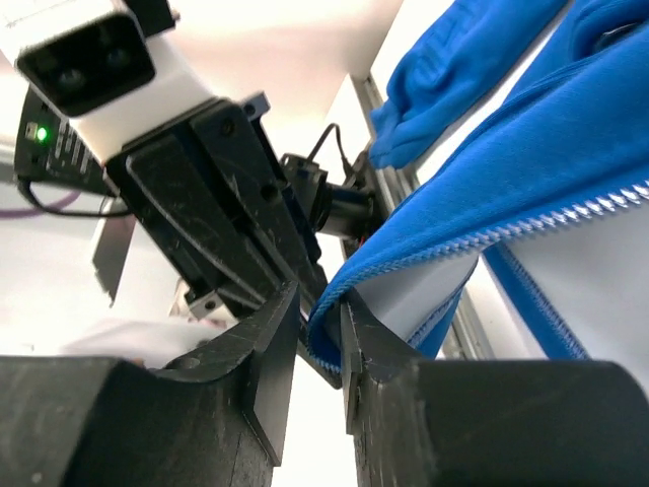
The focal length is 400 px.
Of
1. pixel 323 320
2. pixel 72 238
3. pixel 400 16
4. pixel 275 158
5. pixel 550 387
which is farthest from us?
pixel 72 238

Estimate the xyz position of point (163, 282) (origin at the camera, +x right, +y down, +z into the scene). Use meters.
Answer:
(-1.127, 0.279, 2.633)

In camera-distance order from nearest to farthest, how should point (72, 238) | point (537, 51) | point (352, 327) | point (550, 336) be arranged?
point (352, 327) → point (550, 336) → point (537, 51) → point (72, 238)

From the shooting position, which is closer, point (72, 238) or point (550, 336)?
point (550, 336)

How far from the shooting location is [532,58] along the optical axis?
0.294 meters

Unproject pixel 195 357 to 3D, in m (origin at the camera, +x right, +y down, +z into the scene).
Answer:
(-0.027, 0.023, 0.079)

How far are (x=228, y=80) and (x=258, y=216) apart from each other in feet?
1.846

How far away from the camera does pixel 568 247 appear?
0.239m

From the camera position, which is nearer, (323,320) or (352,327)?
(352,327)

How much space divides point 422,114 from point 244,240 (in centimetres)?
28.2

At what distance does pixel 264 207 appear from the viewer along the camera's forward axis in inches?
6.69

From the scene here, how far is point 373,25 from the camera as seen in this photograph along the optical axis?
60.1cm

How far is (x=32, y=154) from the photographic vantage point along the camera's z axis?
0.202 metres

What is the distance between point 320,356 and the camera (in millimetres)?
151

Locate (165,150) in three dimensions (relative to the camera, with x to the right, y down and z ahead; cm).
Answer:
(-6.8, -3.6, 16.0)

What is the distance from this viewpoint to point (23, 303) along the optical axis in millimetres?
2449

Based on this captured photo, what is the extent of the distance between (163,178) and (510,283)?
0.753 feet

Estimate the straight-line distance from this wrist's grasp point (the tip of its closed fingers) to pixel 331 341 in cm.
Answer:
2.0

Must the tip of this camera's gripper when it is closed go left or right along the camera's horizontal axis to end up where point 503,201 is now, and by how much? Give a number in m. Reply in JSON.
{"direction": "right", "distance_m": 0.051}

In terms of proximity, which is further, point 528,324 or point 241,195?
point 528,324

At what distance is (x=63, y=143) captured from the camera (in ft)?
0.677

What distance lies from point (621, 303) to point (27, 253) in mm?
3098

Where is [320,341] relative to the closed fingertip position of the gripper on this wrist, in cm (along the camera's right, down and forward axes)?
(0.1, 1.9, 0.2)

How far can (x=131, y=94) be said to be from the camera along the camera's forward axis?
0.521 ft

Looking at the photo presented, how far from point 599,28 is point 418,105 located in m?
0.184

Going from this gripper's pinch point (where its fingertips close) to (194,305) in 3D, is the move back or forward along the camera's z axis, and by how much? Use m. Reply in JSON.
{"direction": "forward", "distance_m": 0.063}

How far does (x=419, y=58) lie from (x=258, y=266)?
1.100 ft
